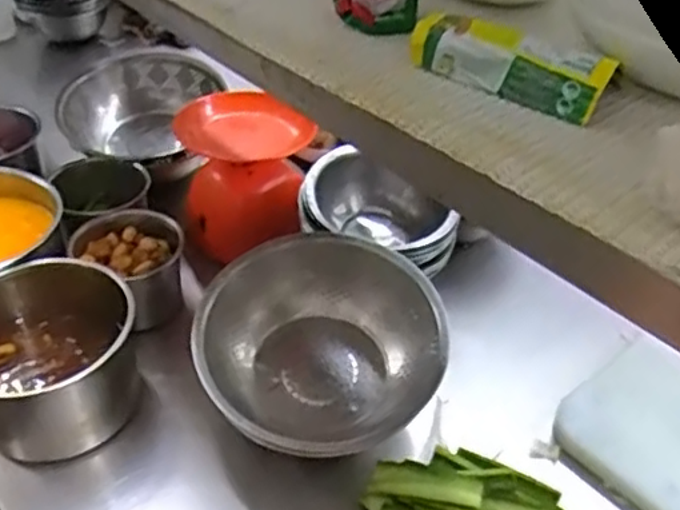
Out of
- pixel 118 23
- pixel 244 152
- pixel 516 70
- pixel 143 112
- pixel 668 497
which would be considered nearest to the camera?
pixel 516 70

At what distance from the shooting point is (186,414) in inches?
30.43

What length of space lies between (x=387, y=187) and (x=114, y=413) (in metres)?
0.394

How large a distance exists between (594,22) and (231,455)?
513 millimetres

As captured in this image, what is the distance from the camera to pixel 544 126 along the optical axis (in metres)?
0.406

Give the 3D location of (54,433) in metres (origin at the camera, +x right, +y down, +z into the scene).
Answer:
(-0.262, 0.163, 0.681)

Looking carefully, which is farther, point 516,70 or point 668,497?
point 668,497

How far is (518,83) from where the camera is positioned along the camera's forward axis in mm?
415

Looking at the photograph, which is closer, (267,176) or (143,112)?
(267,176)

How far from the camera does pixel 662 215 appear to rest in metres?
0.337

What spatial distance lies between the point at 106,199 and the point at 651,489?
71.8cm

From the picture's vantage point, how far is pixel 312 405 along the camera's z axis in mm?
734

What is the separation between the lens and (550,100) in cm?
40.6

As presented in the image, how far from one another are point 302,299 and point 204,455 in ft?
0.604

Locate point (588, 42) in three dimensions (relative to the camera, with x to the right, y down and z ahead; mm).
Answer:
(146, -124, 440)

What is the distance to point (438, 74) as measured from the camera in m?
0.445

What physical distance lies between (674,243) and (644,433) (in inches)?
18.24

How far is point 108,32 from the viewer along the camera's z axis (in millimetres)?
1470

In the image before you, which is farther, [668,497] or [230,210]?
[230,210]

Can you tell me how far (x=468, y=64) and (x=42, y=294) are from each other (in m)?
0.541

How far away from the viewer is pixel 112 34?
1480 millimetres

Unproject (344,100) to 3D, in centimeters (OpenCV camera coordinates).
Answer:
(0.3, -9.0, 43.7)

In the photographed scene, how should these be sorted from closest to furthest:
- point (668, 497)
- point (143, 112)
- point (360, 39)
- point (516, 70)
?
1. point (516, 70)
2. point (360, 39)
3. point (668, 497)
4. point (143, 112)
